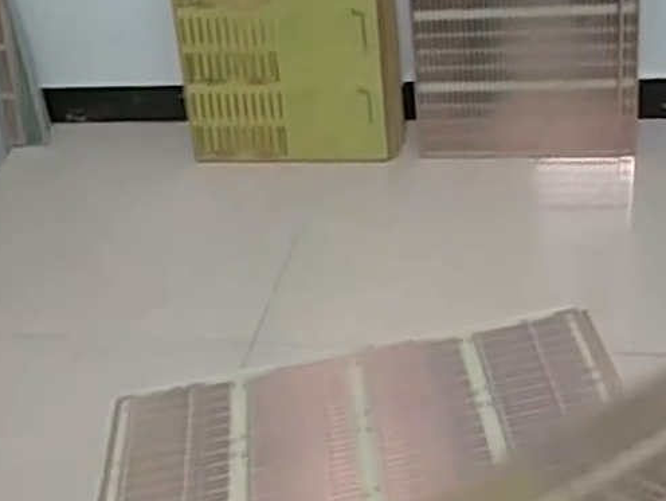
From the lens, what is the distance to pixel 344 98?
175.2cm

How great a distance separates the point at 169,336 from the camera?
2173 millimetres

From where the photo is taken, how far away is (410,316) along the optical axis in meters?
2.004

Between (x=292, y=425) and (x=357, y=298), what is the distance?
4.526ft

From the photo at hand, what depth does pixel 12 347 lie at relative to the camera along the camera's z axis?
2.108 m

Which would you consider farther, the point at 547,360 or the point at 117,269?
the point at 117,269

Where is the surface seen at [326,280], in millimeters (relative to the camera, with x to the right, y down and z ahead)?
(-12, 68, 2058)

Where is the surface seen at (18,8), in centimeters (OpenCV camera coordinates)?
(-84.4, -65.5, 239.7)

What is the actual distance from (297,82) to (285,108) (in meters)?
0.063

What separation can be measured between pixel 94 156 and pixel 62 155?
7.0 cm

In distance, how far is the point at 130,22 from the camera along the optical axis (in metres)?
2.494

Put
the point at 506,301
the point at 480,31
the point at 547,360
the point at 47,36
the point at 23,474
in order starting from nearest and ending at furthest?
the point at 547,360 < the point at 480,31 < the point at 506,301 < the point at 23,474 < the point at 47,36

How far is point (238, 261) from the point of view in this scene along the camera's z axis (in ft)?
6.911

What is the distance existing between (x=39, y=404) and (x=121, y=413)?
150.3 cm

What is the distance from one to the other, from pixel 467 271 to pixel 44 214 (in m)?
0.996

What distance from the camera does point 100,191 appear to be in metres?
2.140

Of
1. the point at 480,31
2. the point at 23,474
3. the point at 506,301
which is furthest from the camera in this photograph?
the point at 23,474

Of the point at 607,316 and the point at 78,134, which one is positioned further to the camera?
the point at 78,134

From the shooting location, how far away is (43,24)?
2.439 meters

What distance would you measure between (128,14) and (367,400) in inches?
80.96

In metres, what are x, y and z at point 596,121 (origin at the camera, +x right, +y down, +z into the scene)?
(0.523, -0.254, 1.658)

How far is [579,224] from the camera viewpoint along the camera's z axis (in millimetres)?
1759

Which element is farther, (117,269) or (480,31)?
(117,269)
